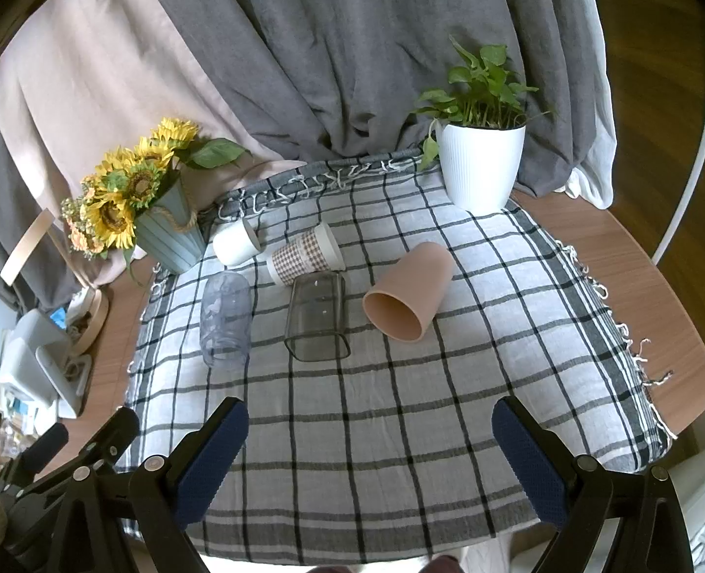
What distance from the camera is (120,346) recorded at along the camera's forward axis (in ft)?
1.464

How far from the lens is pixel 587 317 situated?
29.1 centimetres

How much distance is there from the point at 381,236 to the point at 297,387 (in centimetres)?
25.9

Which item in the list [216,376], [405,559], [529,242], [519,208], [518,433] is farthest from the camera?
[519,208]

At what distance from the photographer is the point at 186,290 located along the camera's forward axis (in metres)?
0.485

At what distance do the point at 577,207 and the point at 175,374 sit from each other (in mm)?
730

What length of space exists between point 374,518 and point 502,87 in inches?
19.94

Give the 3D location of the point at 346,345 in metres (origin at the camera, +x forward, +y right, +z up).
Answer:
(0.346, -0.007, -0.068)

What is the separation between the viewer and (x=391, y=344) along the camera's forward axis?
335mm

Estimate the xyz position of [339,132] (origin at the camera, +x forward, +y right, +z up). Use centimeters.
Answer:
(52.1, -2.7, 29.4)

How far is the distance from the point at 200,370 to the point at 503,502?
395 mm

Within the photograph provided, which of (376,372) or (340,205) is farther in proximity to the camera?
(340,205)

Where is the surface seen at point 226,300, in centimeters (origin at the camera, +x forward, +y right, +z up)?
(34.9, -15.5, -1.5)

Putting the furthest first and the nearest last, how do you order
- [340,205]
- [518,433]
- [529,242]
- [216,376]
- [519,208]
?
[340,205]
[519,208]
[529,242]
[216,376]
[518,433]

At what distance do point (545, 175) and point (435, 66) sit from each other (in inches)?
11.03

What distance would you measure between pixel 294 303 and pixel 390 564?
334mm

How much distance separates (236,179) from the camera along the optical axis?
580 mm

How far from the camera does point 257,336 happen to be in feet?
1.257

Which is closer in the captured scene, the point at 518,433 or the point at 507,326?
the point at 518,433

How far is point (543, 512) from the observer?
5.4cm

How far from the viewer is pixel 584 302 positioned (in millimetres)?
305

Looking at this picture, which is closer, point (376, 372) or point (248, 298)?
point (376, 372)

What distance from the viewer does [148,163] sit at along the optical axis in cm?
34.8
